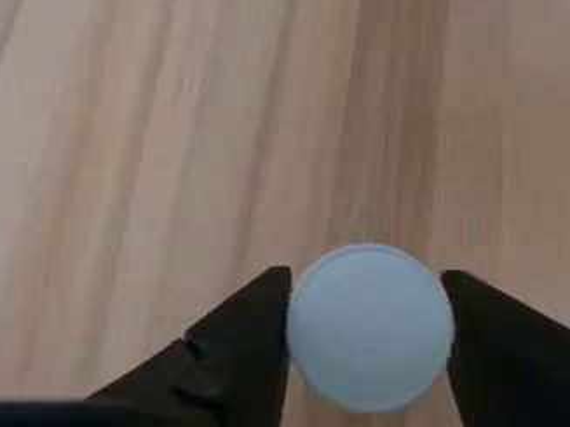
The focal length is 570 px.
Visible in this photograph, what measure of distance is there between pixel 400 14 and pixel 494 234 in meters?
0.076

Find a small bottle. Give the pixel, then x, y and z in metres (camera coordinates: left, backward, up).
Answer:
(370, 325), at (-0.014, -0.089, -0.018)

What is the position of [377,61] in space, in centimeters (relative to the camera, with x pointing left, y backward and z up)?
(-2.9, -17.1, 4.7)

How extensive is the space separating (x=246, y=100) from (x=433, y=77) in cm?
5.7

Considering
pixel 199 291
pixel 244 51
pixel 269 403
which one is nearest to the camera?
pixel 269 403

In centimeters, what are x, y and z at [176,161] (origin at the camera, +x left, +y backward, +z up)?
(3.2, -17.2, 1.6)

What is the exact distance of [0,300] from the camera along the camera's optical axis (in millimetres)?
168

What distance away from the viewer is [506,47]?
0.165m

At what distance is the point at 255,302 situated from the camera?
0.292 feet

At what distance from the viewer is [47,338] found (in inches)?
6.39

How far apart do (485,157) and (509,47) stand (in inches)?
1.46

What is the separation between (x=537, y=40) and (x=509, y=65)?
0.012m

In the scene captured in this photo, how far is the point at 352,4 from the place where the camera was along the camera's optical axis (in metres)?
0.179

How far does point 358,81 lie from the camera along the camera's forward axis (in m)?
0.170

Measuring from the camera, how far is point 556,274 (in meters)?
0.144

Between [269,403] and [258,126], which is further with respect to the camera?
[258,126]

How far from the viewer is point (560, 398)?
0.203 feet

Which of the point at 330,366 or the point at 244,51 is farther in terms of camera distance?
the point at 244,51
